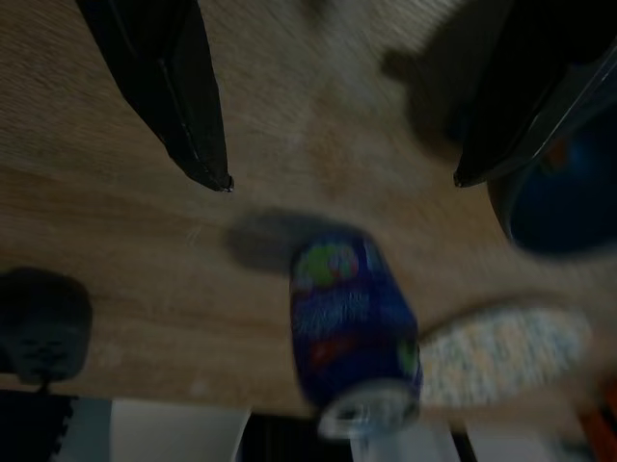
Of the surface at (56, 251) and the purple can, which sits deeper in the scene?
the surface at (56, 251)

